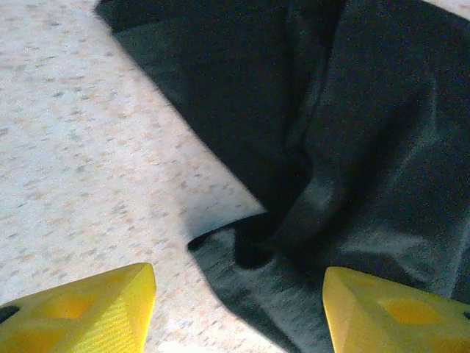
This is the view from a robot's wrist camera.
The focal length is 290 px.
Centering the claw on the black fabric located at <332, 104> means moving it 5 centimeters to the right and 3 centimeters up.
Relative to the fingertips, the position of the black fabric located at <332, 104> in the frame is higher.
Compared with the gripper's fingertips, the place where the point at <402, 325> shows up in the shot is lower.
